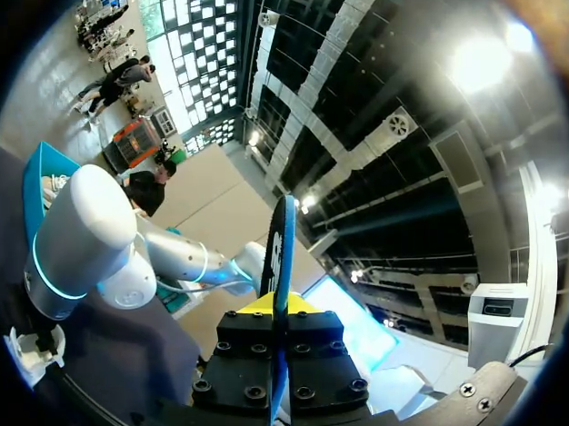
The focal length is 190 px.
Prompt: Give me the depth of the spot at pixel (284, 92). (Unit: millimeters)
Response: 5192 millimeters or so.

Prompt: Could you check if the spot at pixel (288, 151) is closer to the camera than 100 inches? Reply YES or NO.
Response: NO.

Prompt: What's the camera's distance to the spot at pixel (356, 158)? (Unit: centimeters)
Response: Estimated at 480.7 centimeters.

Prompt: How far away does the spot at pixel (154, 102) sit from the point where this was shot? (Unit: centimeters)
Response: Roughly 454.8 centimeters.

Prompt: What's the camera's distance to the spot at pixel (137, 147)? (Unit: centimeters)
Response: Maybe 254.2 centimeters.

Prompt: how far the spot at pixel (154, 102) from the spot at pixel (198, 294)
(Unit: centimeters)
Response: That's roughly 651.3 centimeters.

